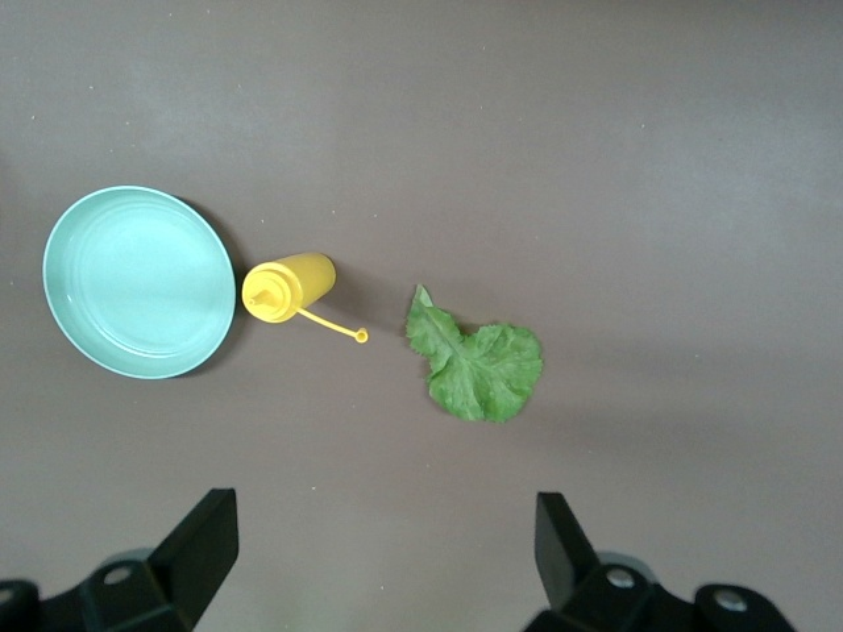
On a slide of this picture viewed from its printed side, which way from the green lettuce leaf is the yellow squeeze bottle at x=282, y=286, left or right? Left
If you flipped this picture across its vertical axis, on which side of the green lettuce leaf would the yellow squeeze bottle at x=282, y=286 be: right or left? Right
